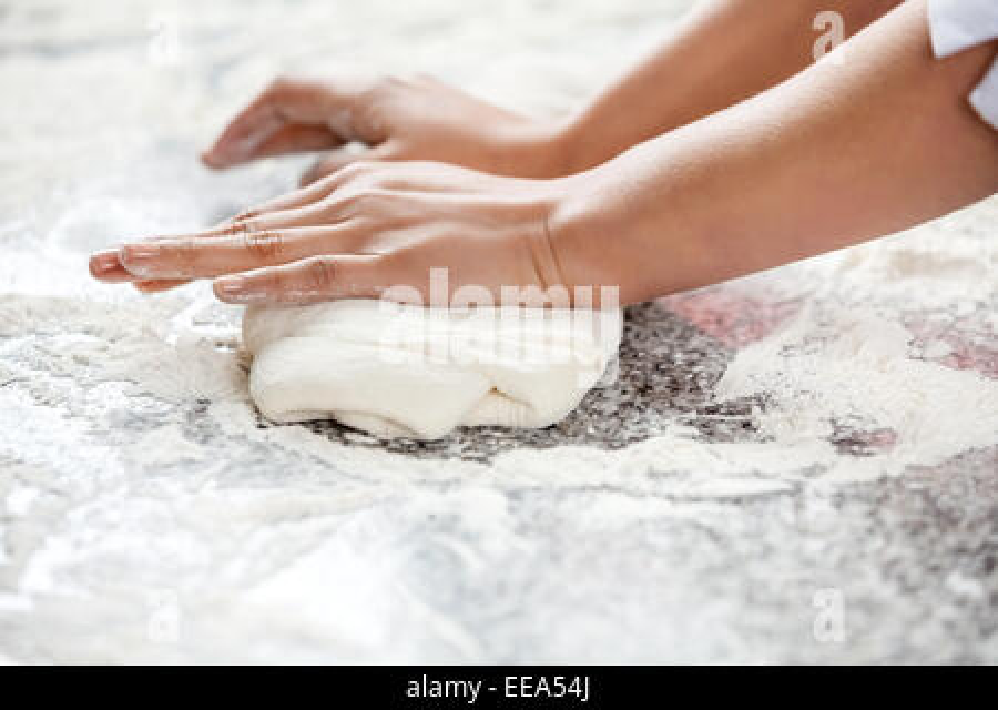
Question: What's the distance from my viewpoint to the kneaded dough at 424,362 (centimetres)?
Answer: 63.6 cm

Question: length the kneaded dough at 424,362 please
Measure in centimetres.
Answer: 14.0 cm

